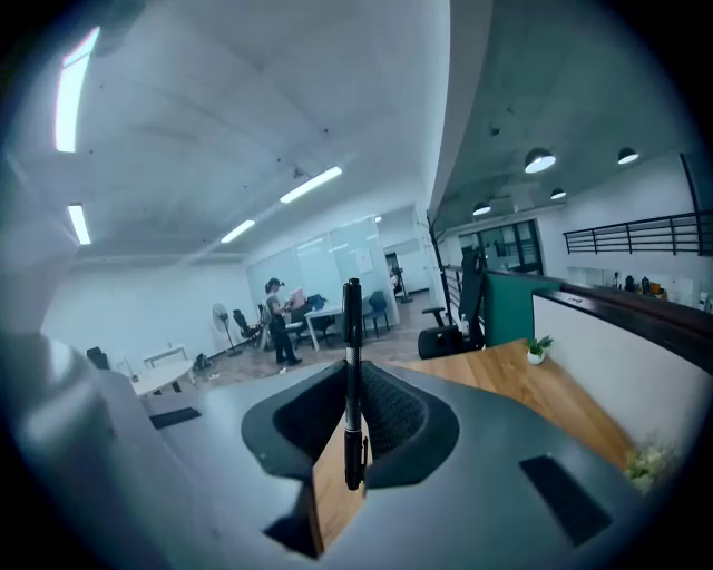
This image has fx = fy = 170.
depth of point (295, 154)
2.729 meters
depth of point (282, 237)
4.395 meters
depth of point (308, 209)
4.047 meters
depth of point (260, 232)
4.653 meters
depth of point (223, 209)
3.597 meters
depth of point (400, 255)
6.168 meters
